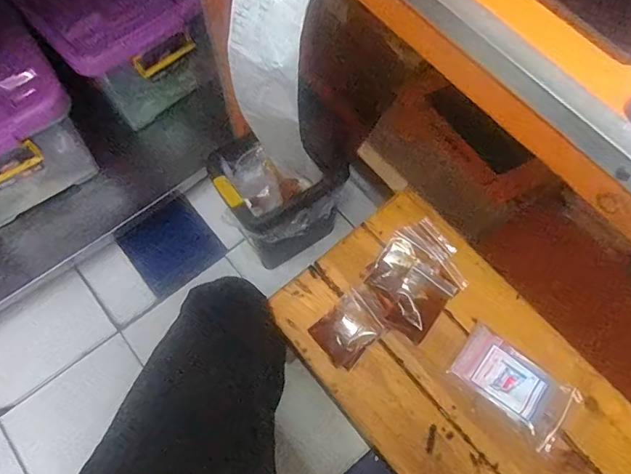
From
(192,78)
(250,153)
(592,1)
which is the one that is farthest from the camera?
(192,78)

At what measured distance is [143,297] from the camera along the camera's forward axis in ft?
3.586

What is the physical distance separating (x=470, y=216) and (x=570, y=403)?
12.21 inches

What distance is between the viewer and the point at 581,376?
61.1 cm

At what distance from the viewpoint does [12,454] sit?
100.0 cm

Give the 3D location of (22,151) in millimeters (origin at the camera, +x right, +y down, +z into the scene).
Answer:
(-556, -162, 872)

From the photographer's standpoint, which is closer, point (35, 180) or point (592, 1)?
point (592, 1)

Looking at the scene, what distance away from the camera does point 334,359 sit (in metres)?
0.610

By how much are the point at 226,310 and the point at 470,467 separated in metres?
0.368

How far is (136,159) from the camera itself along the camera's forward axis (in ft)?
3.810

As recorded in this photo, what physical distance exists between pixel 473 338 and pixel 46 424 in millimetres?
961

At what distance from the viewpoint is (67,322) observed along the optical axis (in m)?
1.052

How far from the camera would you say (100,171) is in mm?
1121

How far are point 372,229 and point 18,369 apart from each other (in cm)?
87.2

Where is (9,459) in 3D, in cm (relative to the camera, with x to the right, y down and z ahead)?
(-67.1, 48.9, 99.8)

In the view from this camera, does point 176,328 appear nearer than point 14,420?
Yes

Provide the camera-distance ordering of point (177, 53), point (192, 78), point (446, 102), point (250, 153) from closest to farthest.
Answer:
point (446, 102), point (250, 153), point (177, 53), point (192, 78)

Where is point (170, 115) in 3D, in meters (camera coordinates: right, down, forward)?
(-0.363, -0.303, 1.152)

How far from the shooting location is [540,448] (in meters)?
0.565

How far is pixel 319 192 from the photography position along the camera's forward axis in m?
0.903

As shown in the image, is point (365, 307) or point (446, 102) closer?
point (365, 307)

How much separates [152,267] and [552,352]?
0.882m

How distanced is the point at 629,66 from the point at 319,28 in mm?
494
